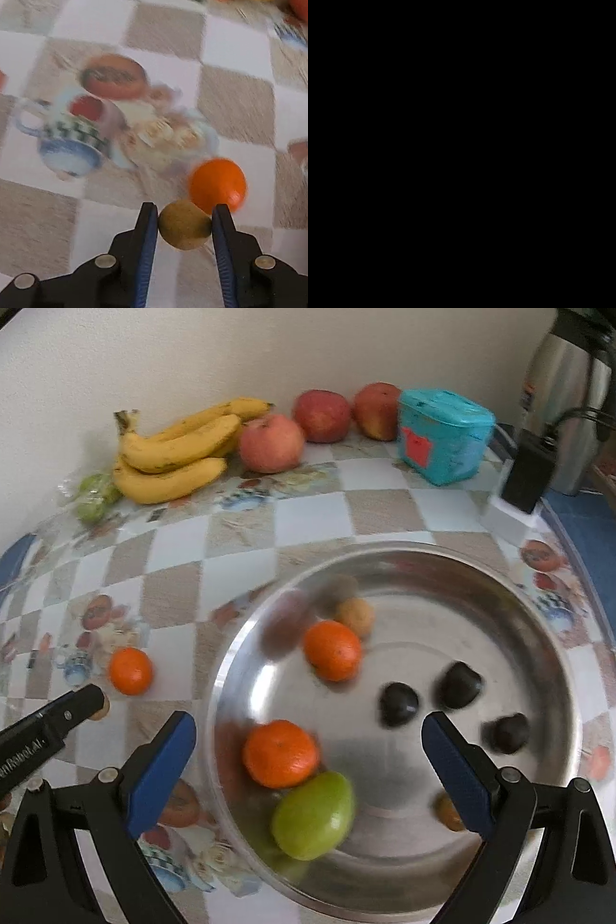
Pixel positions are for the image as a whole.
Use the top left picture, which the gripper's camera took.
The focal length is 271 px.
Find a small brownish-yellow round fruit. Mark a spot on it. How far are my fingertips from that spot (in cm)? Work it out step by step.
Where the fingertips would meet: at (180, 210), depth ≈ 13.1 cm
Small brownish-yellow round fruit: at (184, 225), depth ≈ 11.7 cm
Forward = object depth - fingertip depth = 11.7 - 13.1 = -1.4 cm
Right of the fingertips ≈ 0.2 cm
Down from the fingertips ≈ 0.4 cm
Distance = √(forward² + right² + down²) = √((-1.4)² + 0.2² + 0.4²) = 1.5 cm
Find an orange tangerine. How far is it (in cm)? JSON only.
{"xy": [217, 184], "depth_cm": 15.0}
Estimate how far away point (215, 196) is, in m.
0.149
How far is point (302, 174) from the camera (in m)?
0.197
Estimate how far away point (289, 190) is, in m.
0.190
